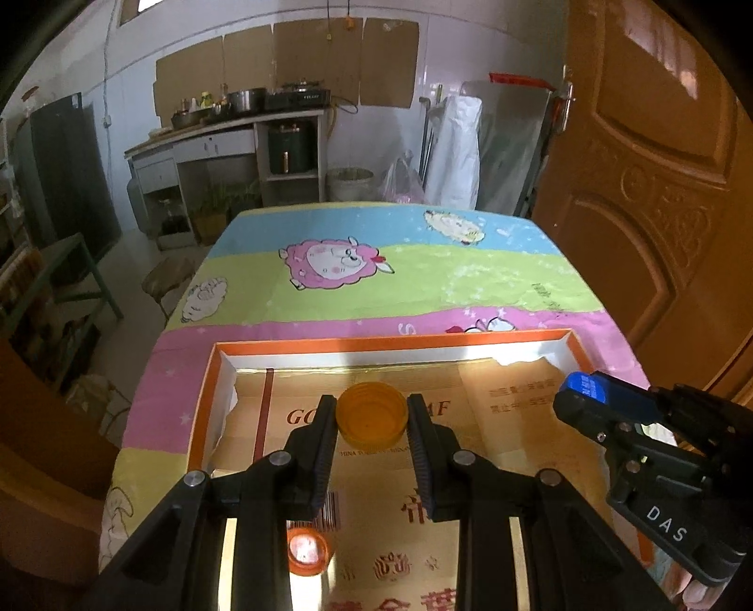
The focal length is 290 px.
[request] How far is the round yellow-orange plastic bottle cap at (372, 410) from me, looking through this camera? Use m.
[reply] 0.109 metres.
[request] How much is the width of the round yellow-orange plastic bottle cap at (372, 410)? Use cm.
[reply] 2.7 centimetres.
